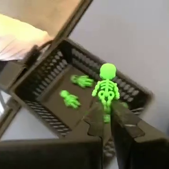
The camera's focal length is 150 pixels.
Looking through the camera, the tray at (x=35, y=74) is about 220 millimetres away.
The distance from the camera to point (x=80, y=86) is 250 millimetres.
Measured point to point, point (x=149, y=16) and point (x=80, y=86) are 201 millimetres apart.
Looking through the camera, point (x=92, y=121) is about 72 millimetres away.
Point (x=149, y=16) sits 298 millimetres from the camera.
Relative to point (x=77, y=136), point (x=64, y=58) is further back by 189 millimetres.
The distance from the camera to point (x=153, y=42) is 275 millimetres.
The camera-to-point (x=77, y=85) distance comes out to 252 millimetres.
